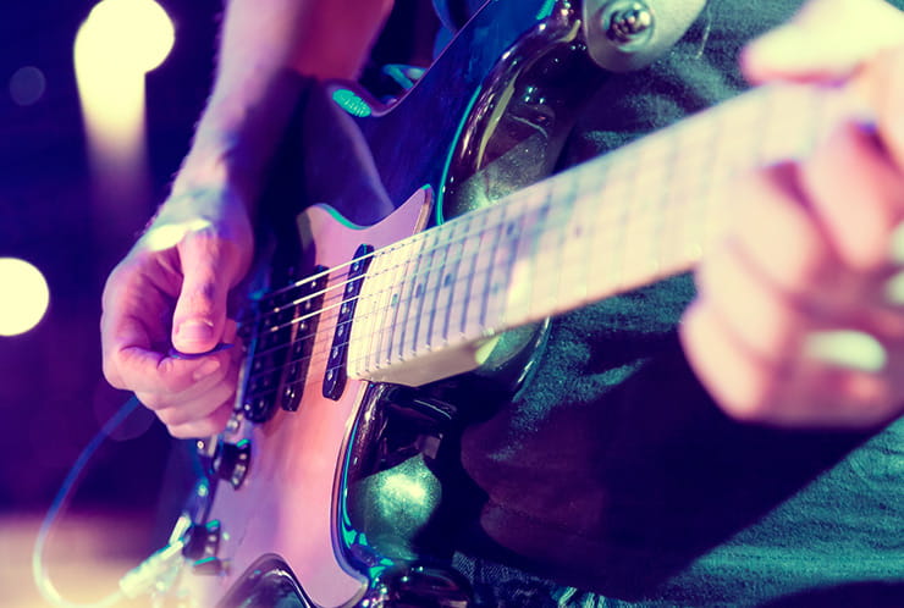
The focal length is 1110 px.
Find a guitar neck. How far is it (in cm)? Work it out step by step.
Location: (577, 236)
Edge pixels: (349, 353), (848, 97)
Size in the image = √((848 − 349)² + (353 − 97)²) = 561 px
Actual size ≈ 20.5 cm
Depth = focal length × actual size ÷ size in the image = 1110 × 20.5 ÷ 561 = 40.6 cm
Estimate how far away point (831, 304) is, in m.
0.341
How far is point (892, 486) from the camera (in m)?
0.473
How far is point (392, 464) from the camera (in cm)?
55.3
